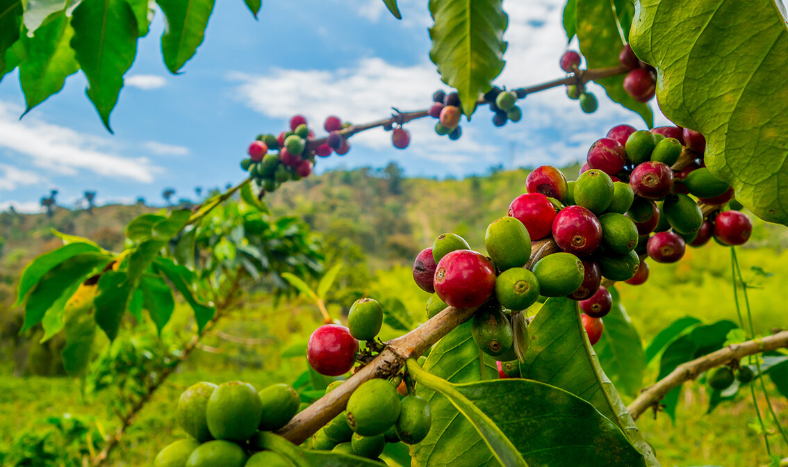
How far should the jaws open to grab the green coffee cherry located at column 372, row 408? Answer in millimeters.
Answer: around 12 mm
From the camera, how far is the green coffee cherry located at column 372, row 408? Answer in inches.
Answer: around 4.3 in
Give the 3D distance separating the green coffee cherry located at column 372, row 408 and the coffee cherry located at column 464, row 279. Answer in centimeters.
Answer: around 3.5 cm
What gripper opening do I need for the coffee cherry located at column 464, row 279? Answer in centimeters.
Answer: around 1.4 cm
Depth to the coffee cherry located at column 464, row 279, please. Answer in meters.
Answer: around 0.123 m
